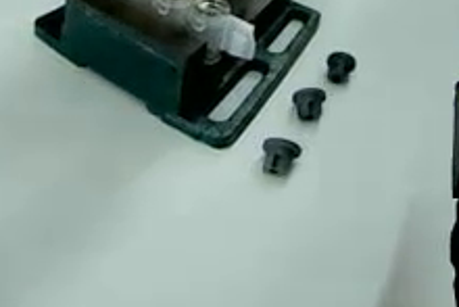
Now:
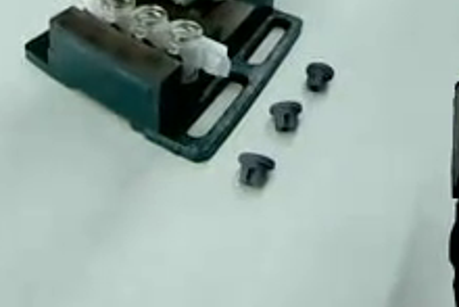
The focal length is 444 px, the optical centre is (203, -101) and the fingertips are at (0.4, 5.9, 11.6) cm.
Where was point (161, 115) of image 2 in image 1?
[183, 95]
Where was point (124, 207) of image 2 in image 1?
[136, 190]
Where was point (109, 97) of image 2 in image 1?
[125, 76]
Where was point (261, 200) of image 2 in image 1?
[283, 187]
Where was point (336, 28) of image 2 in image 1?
[354, 22]
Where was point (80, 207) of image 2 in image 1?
[89, 189]
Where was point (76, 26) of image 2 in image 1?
out of view
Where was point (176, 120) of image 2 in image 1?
[196, 103]
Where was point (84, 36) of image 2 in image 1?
[103, 9]
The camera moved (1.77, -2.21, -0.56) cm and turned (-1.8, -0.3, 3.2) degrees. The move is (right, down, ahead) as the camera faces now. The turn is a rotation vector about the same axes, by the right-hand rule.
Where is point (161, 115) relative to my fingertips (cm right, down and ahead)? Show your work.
In image 1: (183, 95)
Lens distortion: too large to triangulate
Estimated depth ≈ 20.6 cm
Right of the camera ≈ -2.1 cm
Down from the camera ≈ 11.0 cm
Offset = (right, down, depth) − fingertips = (-2.1, 11.0, 20.6) − (0.4, 5.9, 11.6) = (-2.5, 5.1, 9.0) cm
Is that point where the fingertips would close? no
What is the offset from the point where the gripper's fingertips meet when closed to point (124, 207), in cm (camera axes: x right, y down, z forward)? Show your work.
In image 1: (136, 190)
Lens distortion: too large to triangulate
Estimated depth ≈ 16.9 cm
Right of the camera ≈ -3.7 cm
Down from the camera ≈ 14.5 cm
Offset = (right, down, depth) − fingertips = (-3.7, 14.5, 16.9) − (0.4, 5.9, 11.6) = (-4.1, 8.6, 5.3) cm
Is that point where the fingertips would close? no
